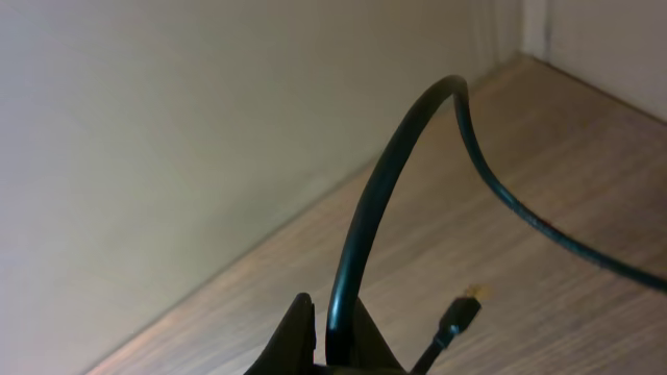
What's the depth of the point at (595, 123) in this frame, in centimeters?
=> about 32.6 centimeters
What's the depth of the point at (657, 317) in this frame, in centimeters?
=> about 24.3 centimeters
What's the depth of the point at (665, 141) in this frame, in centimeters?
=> about 29.2 centimeters
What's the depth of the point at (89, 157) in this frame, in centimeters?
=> about 28.9 centimeters
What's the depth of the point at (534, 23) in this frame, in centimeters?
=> about 34.7 centimeters
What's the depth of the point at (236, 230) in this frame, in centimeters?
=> about 42.2 centimeters
